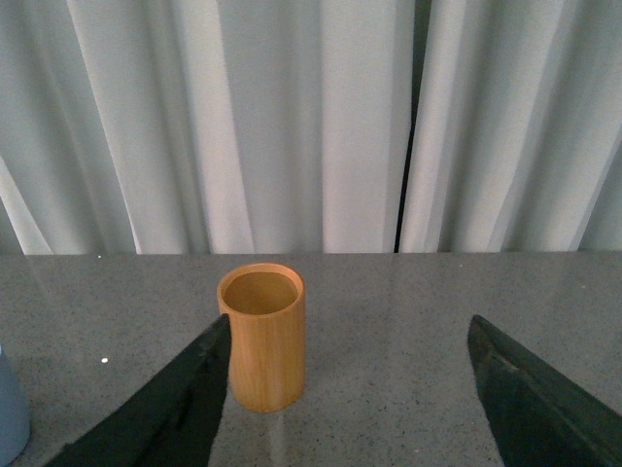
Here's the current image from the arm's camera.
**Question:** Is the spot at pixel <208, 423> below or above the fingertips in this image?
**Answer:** below

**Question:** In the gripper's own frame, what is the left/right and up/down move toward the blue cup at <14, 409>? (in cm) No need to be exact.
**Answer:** 28 left, 24 down

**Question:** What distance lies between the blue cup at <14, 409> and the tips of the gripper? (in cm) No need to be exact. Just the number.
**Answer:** 40

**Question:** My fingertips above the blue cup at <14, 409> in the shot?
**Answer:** yes

